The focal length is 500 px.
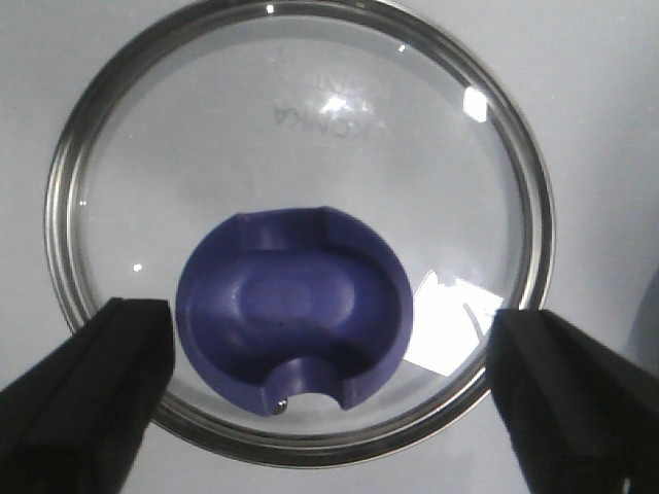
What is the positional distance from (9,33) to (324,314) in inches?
5.44

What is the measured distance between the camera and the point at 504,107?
0.172 metres

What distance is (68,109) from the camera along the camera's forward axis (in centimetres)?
17.2

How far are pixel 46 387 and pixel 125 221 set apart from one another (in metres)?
0.113

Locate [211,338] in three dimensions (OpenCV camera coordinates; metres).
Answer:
(-0.031, 0.030, 0.132)

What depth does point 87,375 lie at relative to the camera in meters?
0.079

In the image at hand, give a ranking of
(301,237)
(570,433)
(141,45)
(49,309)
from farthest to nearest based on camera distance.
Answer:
(49,309) → (141,45) → (301,237) → (570,433)

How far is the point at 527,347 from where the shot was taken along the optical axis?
91mm

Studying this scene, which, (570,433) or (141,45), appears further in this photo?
(141,45)

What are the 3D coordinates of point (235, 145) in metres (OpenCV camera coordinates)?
(-0.033, -0.027, 0.175)

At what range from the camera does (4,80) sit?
170 mm

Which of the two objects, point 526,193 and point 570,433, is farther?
point 526,193

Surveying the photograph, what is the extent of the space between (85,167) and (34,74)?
34 millimetres

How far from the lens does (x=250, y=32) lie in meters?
0.166

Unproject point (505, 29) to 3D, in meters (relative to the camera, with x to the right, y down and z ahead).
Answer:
(0.057, -0.064, 0.167)

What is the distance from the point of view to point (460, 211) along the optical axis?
0.182 metres

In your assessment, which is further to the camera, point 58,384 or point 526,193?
point 526,193

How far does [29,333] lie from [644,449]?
0.199 metres

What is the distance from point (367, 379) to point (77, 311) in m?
0.111

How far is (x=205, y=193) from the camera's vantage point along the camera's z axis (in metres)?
0.179

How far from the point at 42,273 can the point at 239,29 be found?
0.113 m

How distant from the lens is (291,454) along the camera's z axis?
19.9 cm

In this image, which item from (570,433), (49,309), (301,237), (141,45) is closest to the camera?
(570,433)
